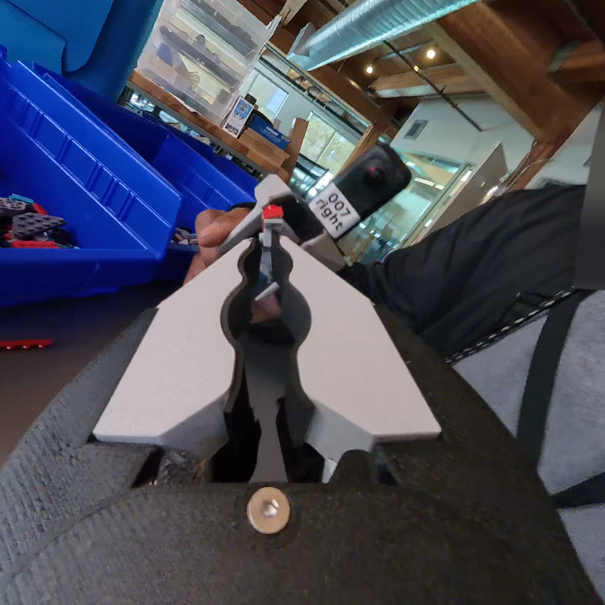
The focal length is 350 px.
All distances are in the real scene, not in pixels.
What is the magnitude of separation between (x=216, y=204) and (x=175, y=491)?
491mm

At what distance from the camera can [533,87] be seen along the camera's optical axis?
369.3 centimetres

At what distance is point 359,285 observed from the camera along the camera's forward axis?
1.631 ft

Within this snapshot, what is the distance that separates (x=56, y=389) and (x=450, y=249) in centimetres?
42.5

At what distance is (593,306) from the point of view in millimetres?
298

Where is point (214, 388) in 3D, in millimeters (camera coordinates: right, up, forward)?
(-19, -18, 73)

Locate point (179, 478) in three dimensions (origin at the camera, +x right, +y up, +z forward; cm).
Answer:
(-2.1, -2.9, 5.8)

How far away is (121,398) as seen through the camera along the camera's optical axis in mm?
69

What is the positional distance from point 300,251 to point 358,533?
0.085m

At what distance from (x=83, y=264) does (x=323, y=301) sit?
0.181 m

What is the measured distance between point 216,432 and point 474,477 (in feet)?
0.153

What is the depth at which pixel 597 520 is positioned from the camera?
0.783 ft

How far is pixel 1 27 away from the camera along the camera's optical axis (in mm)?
337

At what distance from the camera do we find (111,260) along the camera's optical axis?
22.4 centimetres

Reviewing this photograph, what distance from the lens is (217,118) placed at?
1.473 meters

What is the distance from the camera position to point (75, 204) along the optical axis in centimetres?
28.6

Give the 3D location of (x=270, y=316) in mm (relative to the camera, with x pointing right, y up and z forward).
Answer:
(-29, -10, 289)

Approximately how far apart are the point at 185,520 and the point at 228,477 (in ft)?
0.590
